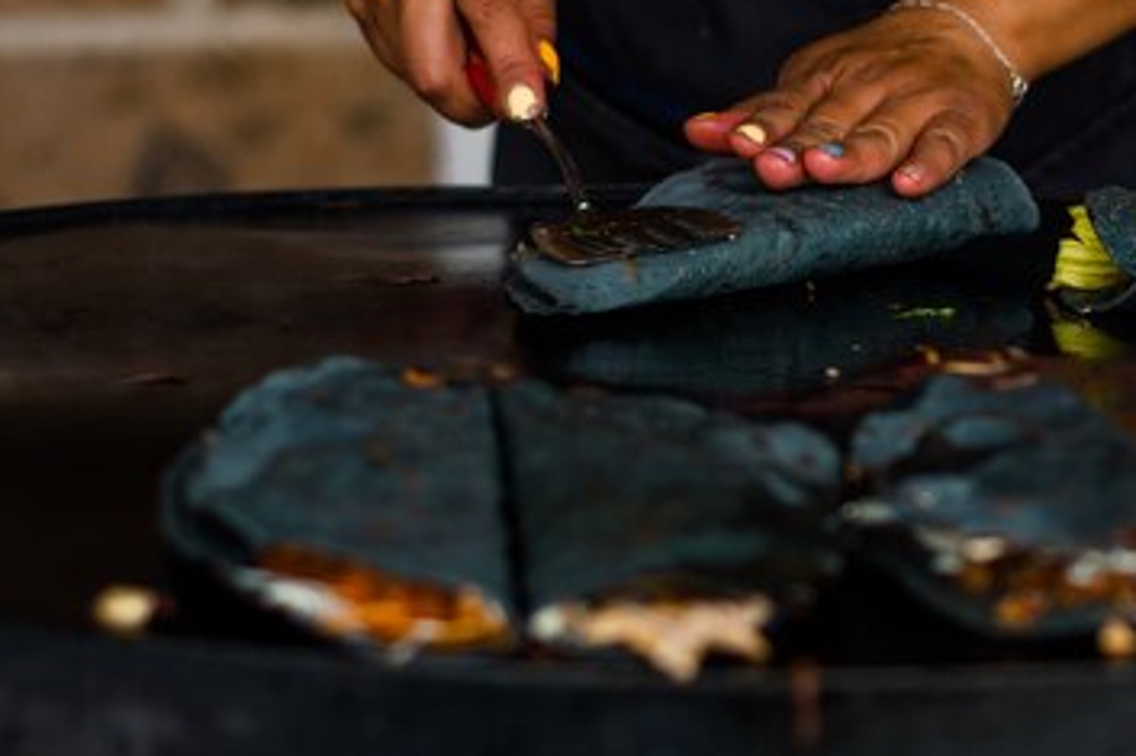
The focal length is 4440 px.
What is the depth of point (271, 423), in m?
1.537
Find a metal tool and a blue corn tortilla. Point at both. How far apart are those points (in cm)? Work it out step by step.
Metal tool: at (590, 217), depth ~ 183.5 cm
Blue corn tortilla: at (777, 236), depth ~ 180.6 cm
Difference across the image ~ 7.9 cm
Depth difference = 183.5 - 180.6 = 2.9 cm
Total distance = sqrt(difference across the image**2 + depth difference**2) = sqrt(7.9**2 + 2.9**2) = 8.4 cm
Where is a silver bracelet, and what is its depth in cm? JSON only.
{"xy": [979, 33], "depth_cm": 200.5}
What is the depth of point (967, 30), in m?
2.003
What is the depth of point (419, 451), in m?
1.511
